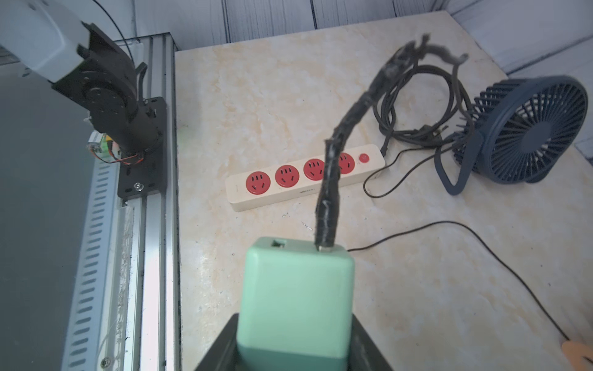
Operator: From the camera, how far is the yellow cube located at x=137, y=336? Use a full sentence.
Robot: There isn't a yellow cube in this view.
